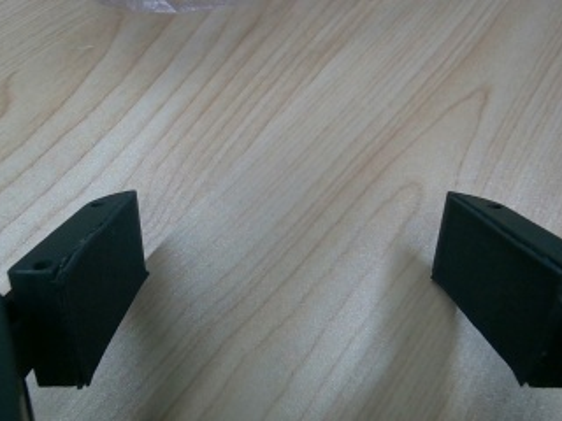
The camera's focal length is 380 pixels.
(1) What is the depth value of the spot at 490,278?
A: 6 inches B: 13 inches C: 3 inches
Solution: C
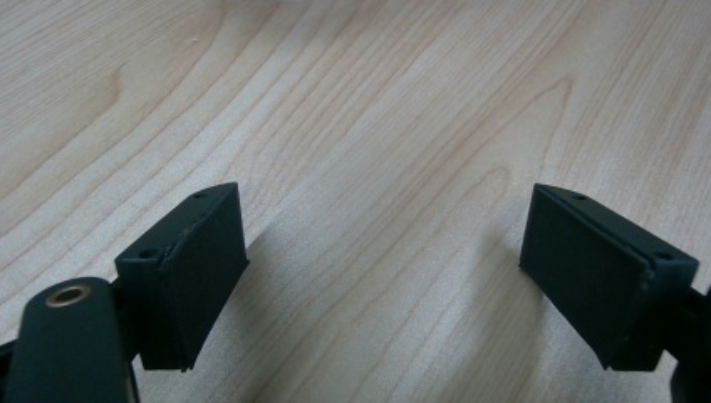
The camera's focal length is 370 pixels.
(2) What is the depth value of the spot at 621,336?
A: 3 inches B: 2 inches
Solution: A
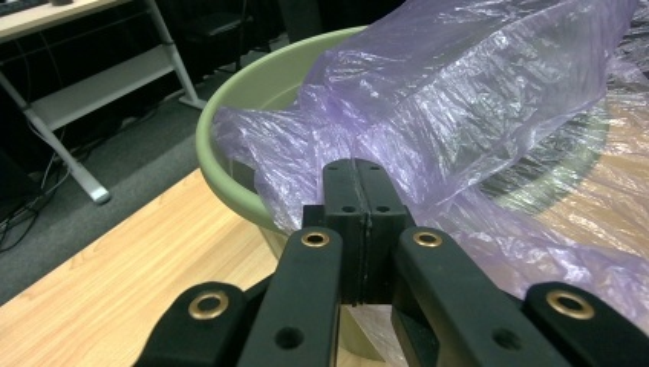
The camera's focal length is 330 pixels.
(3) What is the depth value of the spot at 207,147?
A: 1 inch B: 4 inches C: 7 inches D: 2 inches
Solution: C
